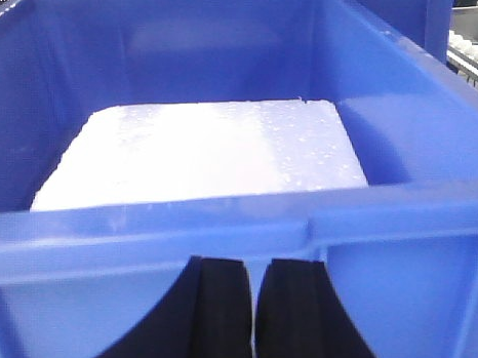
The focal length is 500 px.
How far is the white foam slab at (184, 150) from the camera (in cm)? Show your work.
Actual span ≈ 24.6 cm
Opposite edges: (60, 160), (348, 138)
Span in the image = sqrt((348 - 60)^2 + (160 - 138)^2) = 289 px
Depth = focal length * actual span / span in the image = 500 * 24.6 / 289 = 42.6 cm
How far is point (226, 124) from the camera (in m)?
0.47
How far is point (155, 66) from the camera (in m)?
0.61
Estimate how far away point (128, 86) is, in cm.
62.4
